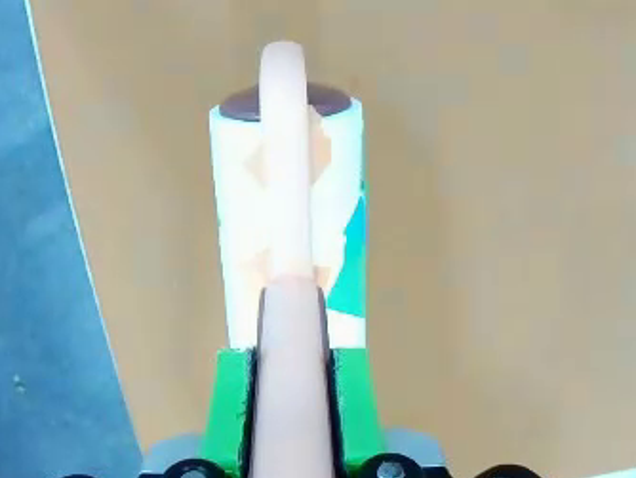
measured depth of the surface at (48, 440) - 1.6 meters
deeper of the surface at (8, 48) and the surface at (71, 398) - The surface at (71, 398)
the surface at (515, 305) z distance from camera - 0.5 meters
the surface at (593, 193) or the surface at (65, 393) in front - The surface at (593, 193)
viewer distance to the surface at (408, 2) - 0.4 meters
